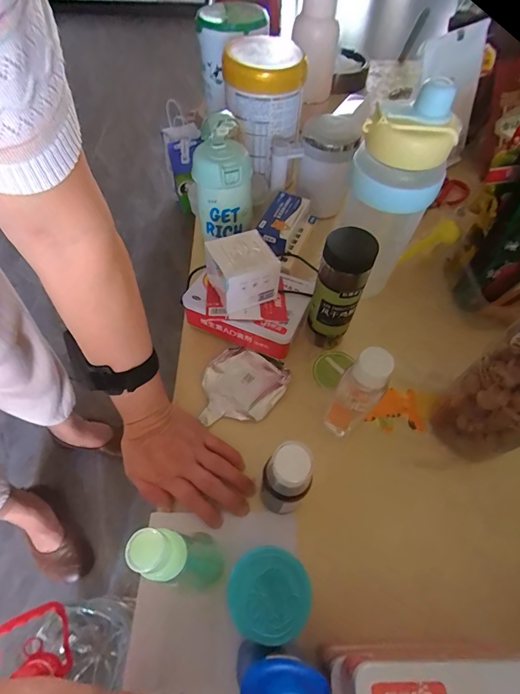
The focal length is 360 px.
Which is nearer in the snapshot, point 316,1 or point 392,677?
point 392,677

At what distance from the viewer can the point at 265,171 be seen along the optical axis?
588 millimetres

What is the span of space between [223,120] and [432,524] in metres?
0.507

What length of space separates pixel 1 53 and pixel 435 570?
51.6 cm

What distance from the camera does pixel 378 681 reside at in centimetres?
20.1

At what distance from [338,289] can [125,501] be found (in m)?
0.736

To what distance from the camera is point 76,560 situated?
74.9 centimetres

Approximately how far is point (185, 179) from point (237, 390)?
95.5 cm

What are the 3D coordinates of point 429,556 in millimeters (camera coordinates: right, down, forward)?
(179, 220, 378)

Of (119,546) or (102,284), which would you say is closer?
(102,284)

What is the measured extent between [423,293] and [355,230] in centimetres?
23.1

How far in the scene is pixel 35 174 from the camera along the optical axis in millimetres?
205

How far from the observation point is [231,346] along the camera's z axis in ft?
1.554

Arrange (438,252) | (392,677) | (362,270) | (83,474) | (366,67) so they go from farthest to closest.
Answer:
1. (83,474)
2. (366,67)
3. (438,252)
4. (362,270)
5. (392,677)

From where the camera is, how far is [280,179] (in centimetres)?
57.6

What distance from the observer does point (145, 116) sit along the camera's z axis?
158.5cm

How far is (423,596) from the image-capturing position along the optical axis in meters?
0.365

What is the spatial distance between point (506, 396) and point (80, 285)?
1.209ft

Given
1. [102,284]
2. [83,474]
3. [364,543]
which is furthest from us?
[83,474]

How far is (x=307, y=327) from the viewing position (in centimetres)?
47.5

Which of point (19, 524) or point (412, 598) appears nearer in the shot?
point (412, 598)

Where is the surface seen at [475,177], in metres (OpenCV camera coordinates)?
(0.392, -0.308, 0.654)

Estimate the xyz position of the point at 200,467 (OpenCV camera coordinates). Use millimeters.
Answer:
(-61, 123, 367)
